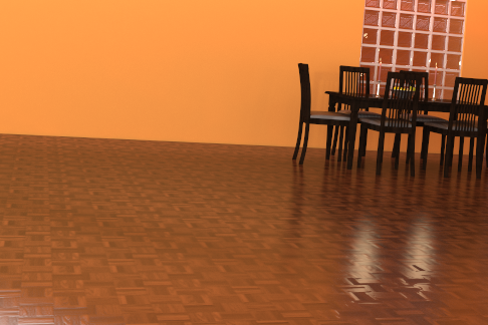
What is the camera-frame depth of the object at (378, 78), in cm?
731.3
